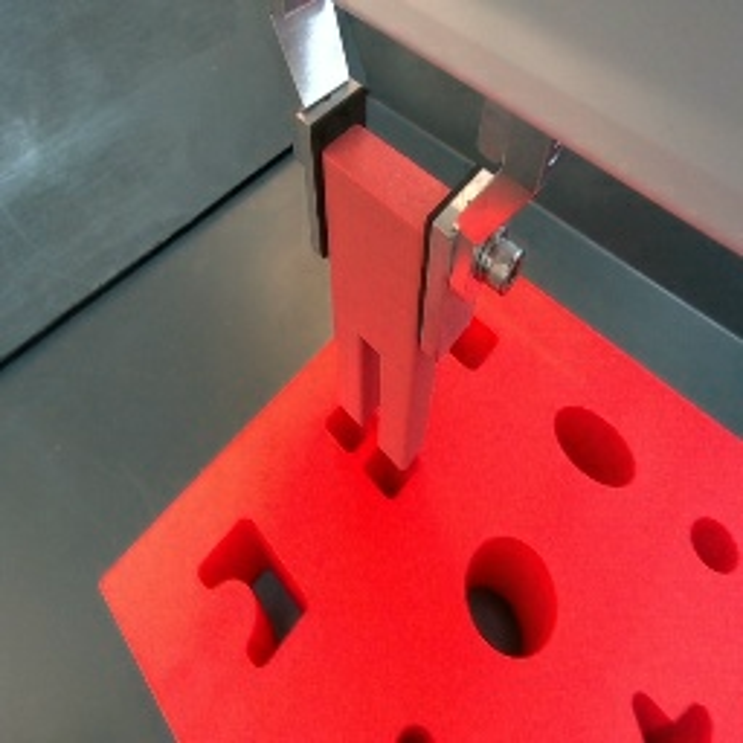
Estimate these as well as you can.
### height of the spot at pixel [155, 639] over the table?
5.1cm.

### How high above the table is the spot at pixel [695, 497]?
5.1cm.

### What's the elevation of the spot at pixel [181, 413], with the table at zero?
0.0cm.

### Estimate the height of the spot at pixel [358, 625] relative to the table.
5.0cm.

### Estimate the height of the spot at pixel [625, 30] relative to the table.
20.2cm.

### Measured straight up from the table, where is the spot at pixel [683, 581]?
5.1cm.

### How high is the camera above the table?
23.1cm.

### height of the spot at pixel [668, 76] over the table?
19.9cm.

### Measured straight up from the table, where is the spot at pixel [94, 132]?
5.2cm.

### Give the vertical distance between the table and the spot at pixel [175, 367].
0.0cm.

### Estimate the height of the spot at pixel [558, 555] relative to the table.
5.1cm.

